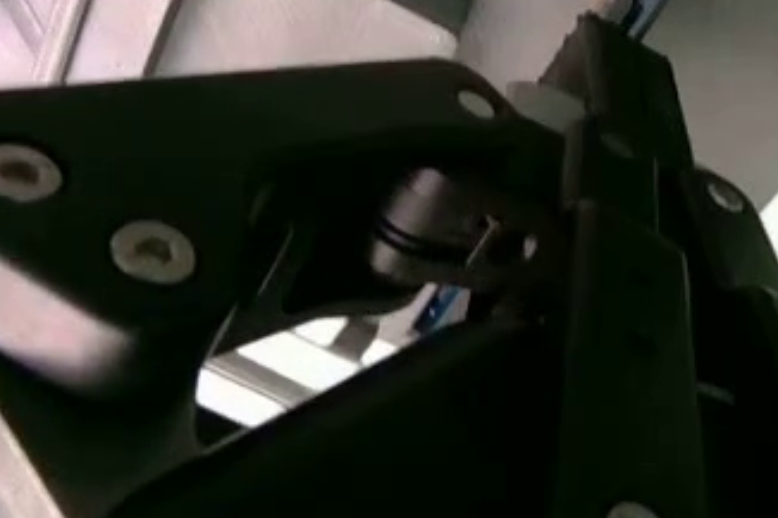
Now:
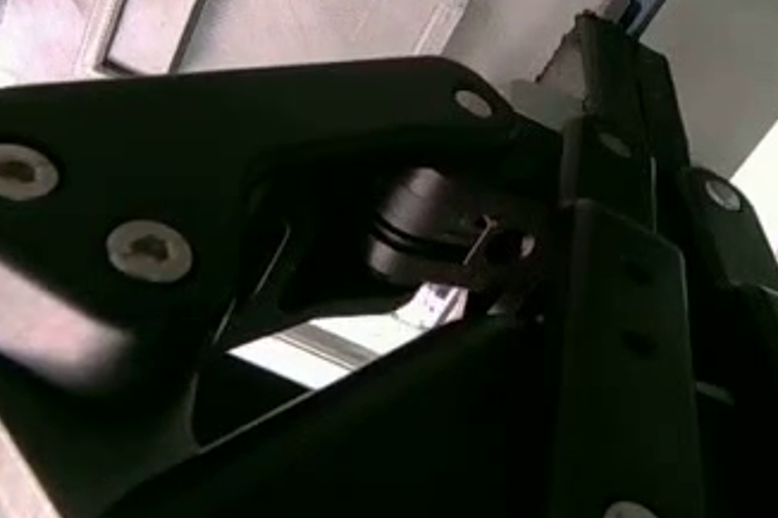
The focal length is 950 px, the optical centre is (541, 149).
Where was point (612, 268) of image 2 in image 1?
on the gripper
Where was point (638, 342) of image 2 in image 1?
on the gripper
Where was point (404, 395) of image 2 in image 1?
on the gripper
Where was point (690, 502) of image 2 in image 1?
on the gripper
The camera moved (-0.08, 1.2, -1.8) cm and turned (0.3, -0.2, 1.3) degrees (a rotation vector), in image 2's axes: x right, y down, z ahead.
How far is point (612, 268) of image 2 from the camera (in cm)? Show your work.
Match in image 1: it moves with the camera, so can't triangulate
Depth: about 9.5 cm
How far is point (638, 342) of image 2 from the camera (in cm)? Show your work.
Match in image 1: it moves with the camera, so can't triangulate
Depth: about 8.7 cm
